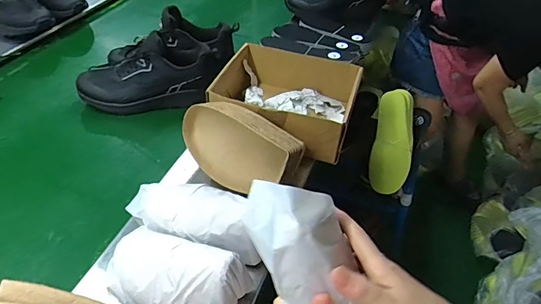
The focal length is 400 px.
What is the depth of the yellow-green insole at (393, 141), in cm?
108.4
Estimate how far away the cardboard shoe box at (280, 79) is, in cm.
81.8
